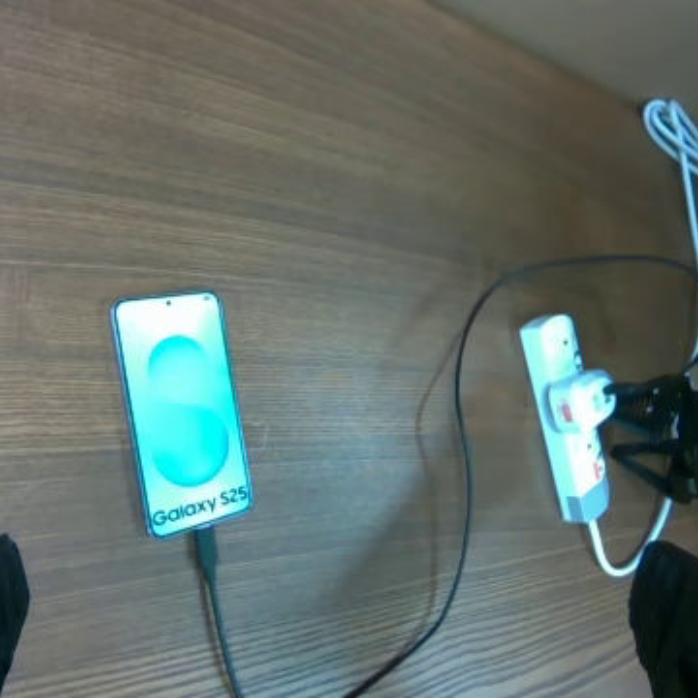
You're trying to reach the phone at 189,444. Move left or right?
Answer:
left
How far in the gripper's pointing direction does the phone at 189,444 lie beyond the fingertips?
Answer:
25.1cm
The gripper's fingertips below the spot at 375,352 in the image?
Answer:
yes
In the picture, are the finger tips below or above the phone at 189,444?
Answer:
below
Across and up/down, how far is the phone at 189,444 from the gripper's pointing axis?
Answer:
left: 9.2cm; down: 15.0cm
